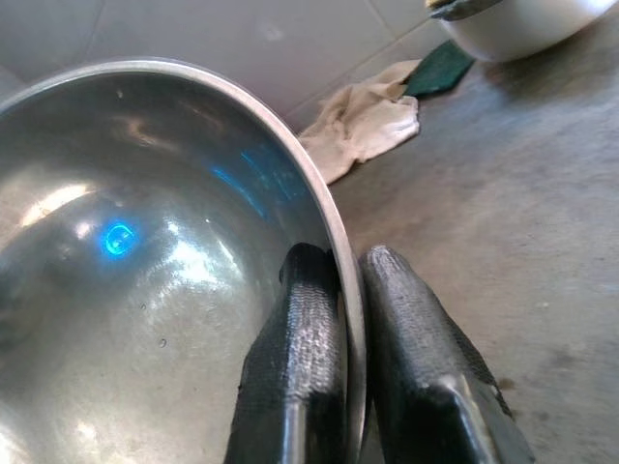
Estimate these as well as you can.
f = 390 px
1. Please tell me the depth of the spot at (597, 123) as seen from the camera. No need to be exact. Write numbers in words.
twenty-two centimetres
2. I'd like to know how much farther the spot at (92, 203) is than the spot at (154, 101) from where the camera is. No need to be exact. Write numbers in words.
three centimetres
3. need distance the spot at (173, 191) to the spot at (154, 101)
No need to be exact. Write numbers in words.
three centimetres
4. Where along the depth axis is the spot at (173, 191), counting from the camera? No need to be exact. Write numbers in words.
fourteen centimetres
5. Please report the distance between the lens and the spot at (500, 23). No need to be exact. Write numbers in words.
twenty-seven centimetres
